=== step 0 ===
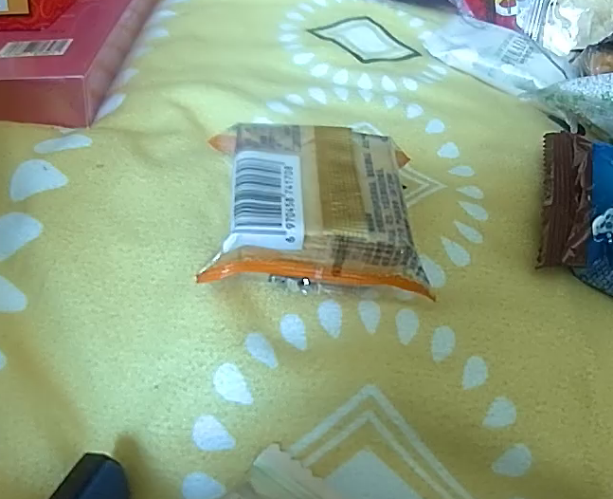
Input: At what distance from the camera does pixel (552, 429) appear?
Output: roughly 11.7 centimetres
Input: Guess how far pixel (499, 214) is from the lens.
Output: roughly 16.3 centimetres
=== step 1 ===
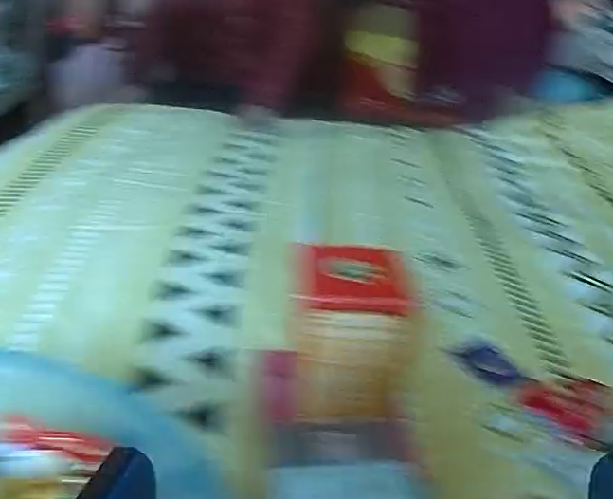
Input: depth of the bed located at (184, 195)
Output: roughly 84.9 centimetres
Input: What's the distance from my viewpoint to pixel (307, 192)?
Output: roughly 90.7 centimetres
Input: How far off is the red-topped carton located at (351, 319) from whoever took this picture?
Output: roughly 36.4 centimetres
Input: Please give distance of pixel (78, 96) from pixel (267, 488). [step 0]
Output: roughly 13.8 centimetres
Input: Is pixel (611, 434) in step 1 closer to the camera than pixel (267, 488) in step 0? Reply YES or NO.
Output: NO
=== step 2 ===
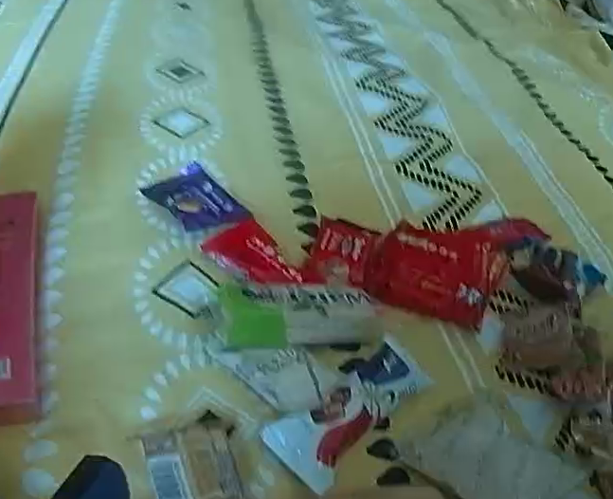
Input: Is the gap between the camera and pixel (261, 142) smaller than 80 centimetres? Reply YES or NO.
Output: YES
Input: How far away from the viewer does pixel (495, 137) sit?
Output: roughly 57.1 centimetres
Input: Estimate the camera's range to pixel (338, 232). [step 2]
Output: roughly 41.8 centimetres
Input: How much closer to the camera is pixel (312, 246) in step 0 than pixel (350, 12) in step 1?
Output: 155.5 centimetres
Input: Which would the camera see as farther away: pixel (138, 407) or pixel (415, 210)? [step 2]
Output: pixel (415, 210)
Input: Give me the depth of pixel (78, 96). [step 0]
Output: roughly 17.5 centimetres
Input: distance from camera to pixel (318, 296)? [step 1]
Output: roughly 36.1 centimetres
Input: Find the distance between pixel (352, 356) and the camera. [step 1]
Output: roughly 37.7 centimetres
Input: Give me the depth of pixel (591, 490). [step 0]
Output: roughly 10.7 centimetres
